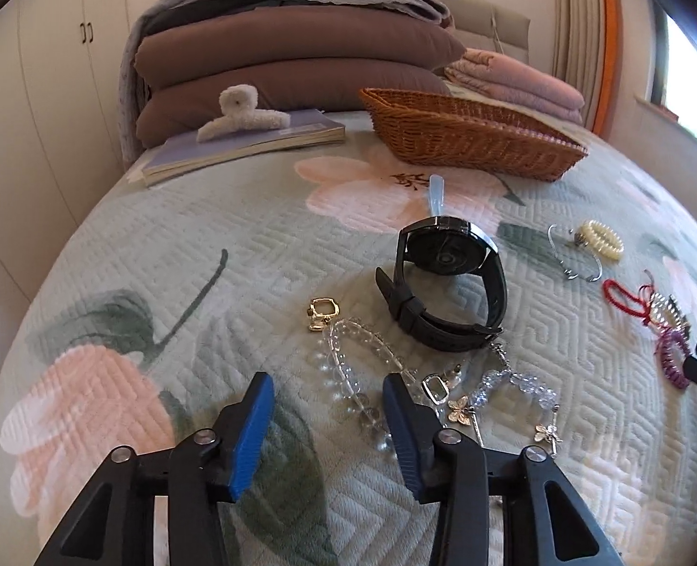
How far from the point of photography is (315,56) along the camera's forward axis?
41.2 centimetres

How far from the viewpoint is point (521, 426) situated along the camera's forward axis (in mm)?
108

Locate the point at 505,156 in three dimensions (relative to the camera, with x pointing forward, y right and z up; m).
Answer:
(0.278, 0.178, 0.144)

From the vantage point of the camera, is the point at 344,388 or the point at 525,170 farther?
the point at 525,170

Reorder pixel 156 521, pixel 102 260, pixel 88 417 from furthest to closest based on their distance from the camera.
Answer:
1. pixel 102 260
2. pixel 88 417
3. pixel 156 521

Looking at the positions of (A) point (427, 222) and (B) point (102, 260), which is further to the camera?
(B) point (102, 260)

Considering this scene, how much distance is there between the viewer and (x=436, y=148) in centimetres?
27.2

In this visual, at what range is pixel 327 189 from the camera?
0.249 m

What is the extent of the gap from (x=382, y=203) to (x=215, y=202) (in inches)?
5.79

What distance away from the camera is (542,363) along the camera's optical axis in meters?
0.130

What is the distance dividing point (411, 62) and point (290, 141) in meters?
0.361

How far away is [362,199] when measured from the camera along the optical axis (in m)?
0.236

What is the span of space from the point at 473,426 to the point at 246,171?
30.1 cm

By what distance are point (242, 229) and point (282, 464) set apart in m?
0.167

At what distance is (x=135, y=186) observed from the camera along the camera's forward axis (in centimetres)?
29.9

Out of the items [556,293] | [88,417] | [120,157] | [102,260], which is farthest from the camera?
[120,157]

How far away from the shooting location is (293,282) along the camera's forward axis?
0.555 ft

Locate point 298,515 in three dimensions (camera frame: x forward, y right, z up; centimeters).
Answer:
(8.4, -1.7, -8.6)

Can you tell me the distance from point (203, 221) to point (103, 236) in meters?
0.125

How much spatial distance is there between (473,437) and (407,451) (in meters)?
0.052

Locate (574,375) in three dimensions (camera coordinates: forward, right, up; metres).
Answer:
(0.123, 0.126, -0.048)

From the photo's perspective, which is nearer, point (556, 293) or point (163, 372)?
point (163, 372)

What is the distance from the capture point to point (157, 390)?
11.6 cm
